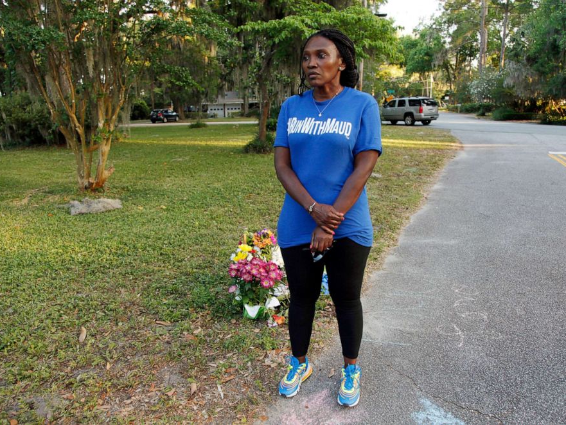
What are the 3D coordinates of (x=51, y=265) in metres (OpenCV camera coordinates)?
(-2.37, 0.54, 4.70)

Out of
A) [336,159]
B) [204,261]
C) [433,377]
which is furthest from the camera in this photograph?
[204,261]

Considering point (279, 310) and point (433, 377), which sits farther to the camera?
point (279, 310)

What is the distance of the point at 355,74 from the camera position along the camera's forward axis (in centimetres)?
242

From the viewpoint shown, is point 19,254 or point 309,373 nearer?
point 309,373

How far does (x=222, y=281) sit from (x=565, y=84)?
99.0ft

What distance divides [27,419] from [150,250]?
2731 mm

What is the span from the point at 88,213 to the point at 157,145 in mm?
11313

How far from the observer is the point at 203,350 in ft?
10.2

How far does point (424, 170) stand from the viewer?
10.7 m

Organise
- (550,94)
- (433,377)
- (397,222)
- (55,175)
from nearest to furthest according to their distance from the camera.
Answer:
(433,377), (397,222), (55,175), (550,94)

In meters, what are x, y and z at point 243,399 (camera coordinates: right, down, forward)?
(-0.23, 1.07, 2.61)

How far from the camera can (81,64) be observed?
786 cm

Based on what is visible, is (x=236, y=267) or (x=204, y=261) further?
(x=204, y=261)

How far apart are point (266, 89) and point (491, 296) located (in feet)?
34.4

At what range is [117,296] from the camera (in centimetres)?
398

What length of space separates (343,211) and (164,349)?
1724 mm

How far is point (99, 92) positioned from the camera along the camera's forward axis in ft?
25.6

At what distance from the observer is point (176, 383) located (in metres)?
2.76

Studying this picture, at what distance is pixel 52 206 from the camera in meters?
7.36

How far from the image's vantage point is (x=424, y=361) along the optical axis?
2914 mm

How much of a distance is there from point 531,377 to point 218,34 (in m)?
7.35

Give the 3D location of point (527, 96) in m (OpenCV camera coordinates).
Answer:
(17.04, -8.10, 31.34)
